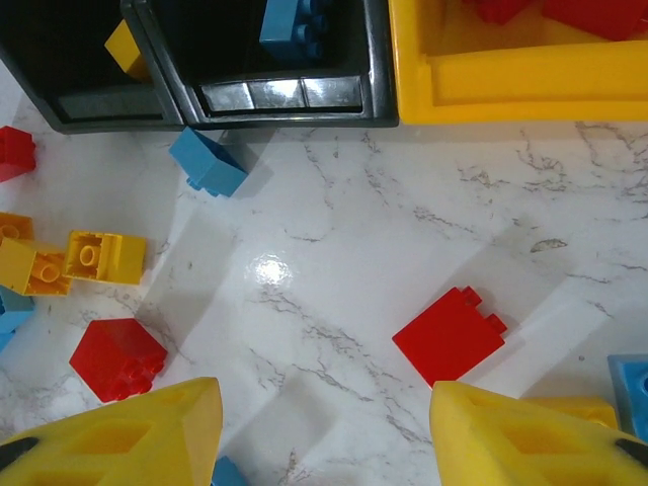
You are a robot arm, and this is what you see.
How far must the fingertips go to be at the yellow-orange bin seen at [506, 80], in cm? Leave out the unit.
13.9
